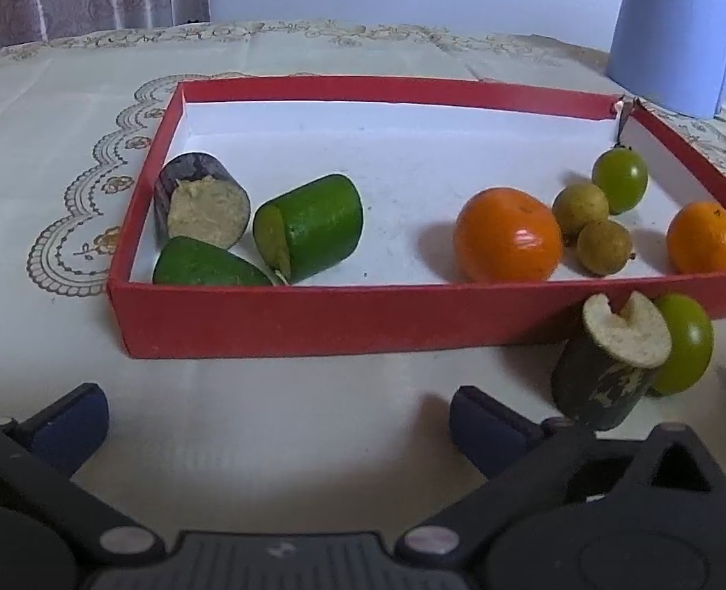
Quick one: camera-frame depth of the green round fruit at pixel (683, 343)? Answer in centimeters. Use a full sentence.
Along the camera's viewing axis, the green round fruit at pixel (683, 343) is 15.8cm out.
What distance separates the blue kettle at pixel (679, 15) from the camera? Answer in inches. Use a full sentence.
Relative to the camera, the blue kettle at pixel (679, 15) sits at a depth of 16.5in.
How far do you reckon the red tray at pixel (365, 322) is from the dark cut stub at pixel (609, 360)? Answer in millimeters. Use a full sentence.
Measured in 3D, the distance from the red tray at pixel (365, 322) to the dark cut stub at pixel (609, 360) is 77mm.
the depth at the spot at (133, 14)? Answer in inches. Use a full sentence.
The spot at (133, 14) sits 38.3in from the camera.
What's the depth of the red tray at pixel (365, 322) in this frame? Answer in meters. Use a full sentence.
The red tray at pixel (365, 322) is at a depth of 0.160m.
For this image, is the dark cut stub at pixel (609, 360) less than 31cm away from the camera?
yes
